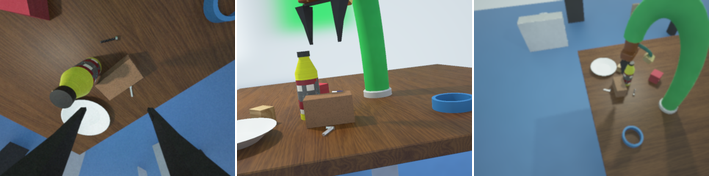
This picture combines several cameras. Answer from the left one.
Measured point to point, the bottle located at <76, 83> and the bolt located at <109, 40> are 14.7 cm apart.
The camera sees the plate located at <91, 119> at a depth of 35.8 cm.
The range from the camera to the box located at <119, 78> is 21.8 cm.
